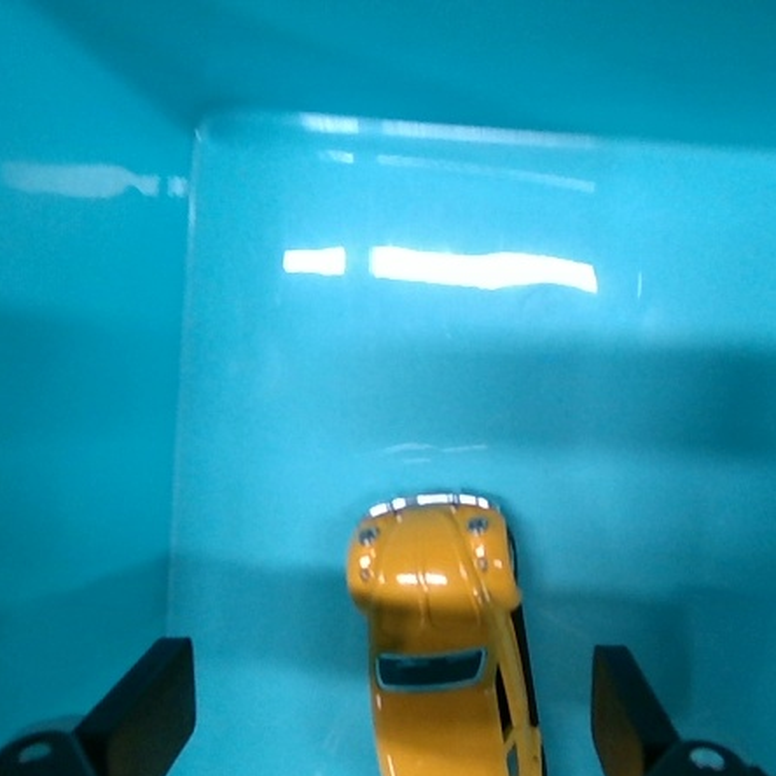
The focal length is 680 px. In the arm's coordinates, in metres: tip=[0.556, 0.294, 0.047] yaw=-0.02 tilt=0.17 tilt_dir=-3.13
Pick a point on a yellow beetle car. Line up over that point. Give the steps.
Yellow beetle car: at (429, 563)
Spot straight below the gripper: (409, 654)
Offset right in the picture ≈ 0.005 m
Offset up in the picture ≈ 0.022 m
Picture right, in the arm's axes = (cos(yaw), sin(yaw)) = (cos(-0.02), sin(-0.02)) = (1.000, -0.020)
Picture up, in the arm's axes = (-sin(yaw), cos(yaw)) = (0.020, 1.000)
Move = offset right × picture right + offset up × picture up = 0.005 × (1.000, -0.020) + 0.022 × (0.020, 1.000) = (0.005, 0.022) m
Target = tip + move = (0.556, 0.294) + (0.005, 0.022) = (0.561, 0.316) m
Length of the move = √(0.005² + 0.022²) = 0.023 m
Lined up already (within 0.02 m)? 0.023 ≥ 0.02, so no
